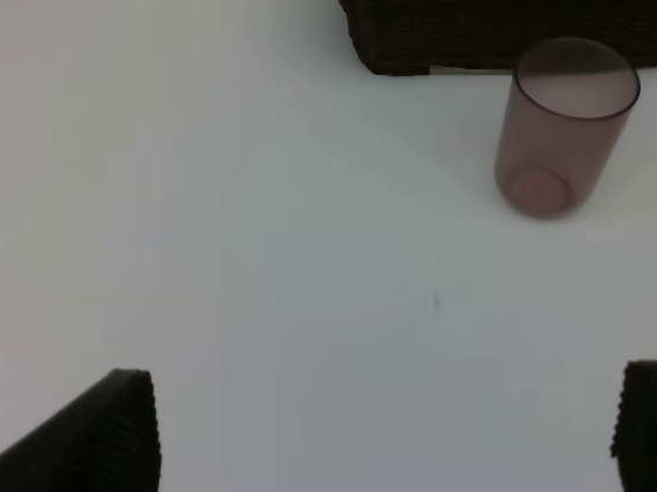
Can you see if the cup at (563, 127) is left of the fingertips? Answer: no
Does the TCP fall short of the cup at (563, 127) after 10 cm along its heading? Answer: yes
